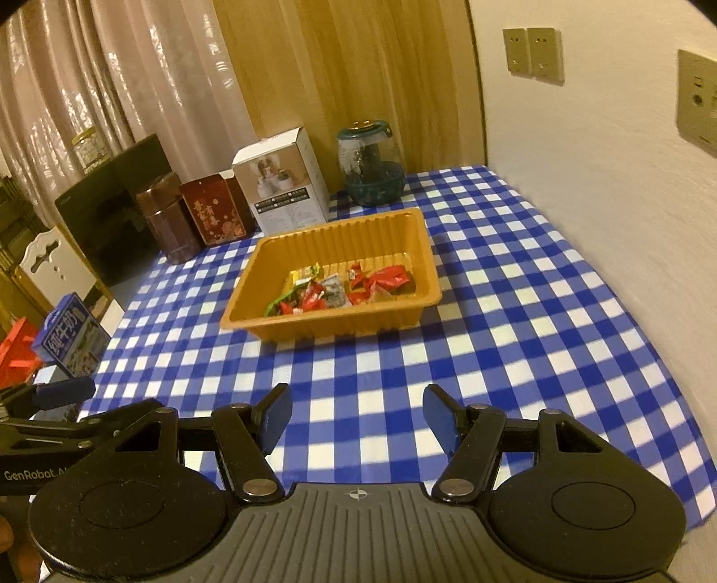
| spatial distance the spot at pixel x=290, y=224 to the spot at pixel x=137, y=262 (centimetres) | 63.5 |
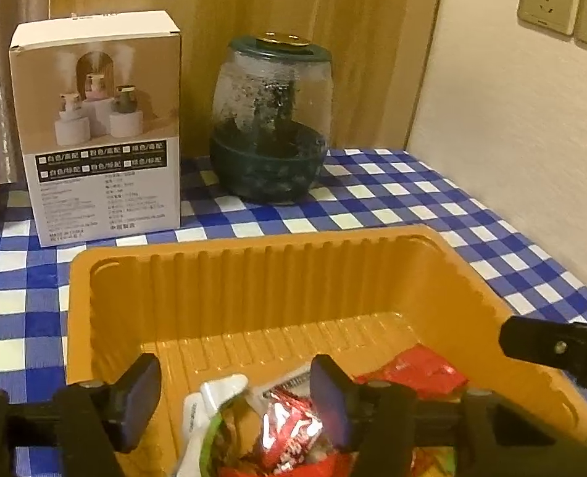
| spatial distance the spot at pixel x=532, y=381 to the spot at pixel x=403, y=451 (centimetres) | 22.6 |
